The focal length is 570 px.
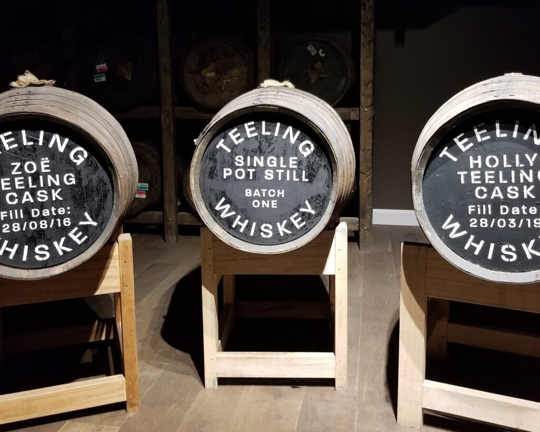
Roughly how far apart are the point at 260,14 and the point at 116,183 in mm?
2740

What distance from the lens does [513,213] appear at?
1.75m

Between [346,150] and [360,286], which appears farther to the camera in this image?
[360,286]

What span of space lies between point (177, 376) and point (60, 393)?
54 centimetres

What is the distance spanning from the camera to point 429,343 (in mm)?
2617

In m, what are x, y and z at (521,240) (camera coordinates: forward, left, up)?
(1.73, -0.77, -0.08)

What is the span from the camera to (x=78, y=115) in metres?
1.90

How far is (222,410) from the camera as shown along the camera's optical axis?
2.23 m

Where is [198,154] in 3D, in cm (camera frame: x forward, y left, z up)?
(204, 26, 22)

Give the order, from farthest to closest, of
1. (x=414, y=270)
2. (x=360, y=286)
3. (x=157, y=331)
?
(x=360, y=286)
(x=157, y=331)
(x=414, y=270)

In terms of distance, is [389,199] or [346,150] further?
[389,199]

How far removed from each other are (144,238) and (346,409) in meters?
3.04

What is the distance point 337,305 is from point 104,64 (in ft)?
10.8

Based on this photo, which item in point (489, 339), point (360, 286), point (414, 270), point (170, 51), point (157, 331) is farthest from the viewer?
point (170, 51)

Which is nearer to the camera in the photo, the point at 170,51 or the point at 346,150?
the point at 346,150

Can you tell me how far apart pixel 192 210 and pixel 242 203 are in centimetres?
282

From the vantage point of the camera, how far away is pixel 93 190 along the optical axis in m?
1.94

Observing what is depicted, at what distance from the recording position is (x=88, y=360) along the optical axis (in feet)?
8.68

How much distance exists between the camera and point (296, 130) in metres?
2.03

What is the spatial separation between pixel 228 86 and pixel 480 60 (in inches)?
81.4

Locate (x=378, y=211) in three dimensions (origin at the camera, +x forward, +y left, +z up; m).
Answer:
(5.08, -0.97, 0.04)

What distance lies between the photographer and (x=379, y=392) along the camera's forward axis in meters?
2.34

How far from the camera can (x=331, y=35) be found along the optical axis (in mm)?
4836
